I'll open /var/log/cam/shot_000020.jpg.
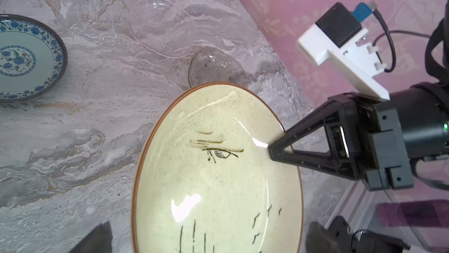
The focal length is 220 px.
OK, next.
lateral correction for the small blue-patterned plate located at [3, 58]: Left.
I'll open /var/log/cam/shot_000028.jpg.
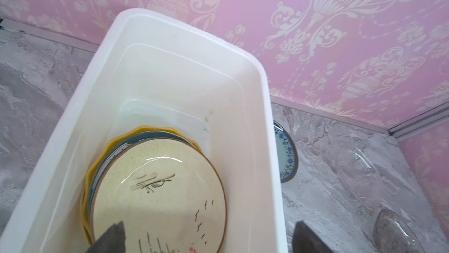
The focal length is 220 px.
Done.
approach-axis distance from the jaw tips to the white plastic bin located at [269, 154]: 154 mm.
